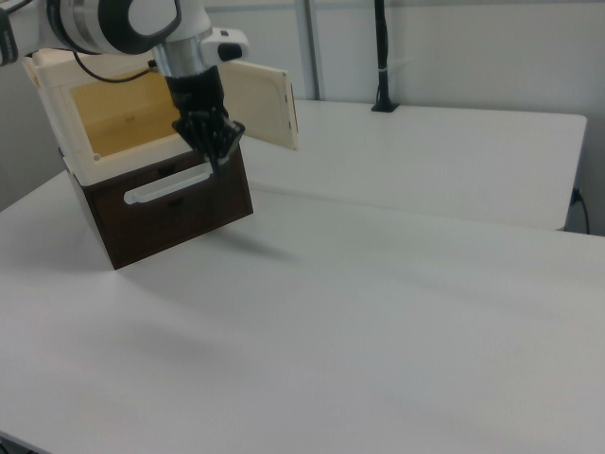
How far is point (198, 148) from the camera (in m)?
0.890
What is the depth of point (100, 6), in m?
0.645
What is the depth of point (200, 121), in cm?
85.0
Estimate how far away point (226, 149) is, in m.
0.854
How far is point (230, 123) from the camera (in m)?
0.831
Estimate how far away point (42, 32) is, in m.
0.704
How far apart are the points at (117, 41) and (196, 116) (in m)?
0.198
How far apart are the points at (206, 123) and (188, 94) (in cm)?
5.4
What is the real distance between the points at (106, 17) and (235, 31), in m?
0.206
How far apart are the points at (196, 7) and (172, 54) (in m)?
0.068
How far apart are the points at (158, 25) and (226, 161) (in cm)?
25.5
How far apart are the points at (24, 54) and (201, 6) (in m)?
0.229
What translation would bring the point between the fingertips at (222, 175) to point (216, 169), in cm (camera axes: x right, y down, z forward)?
-0.6, -0.7, -1.8
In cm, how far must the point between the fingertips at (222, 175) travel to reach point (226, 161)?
3.1
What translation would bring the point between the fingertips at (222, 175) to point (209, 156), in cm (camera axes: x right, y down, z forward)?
-1.7, -2.7, -2.8
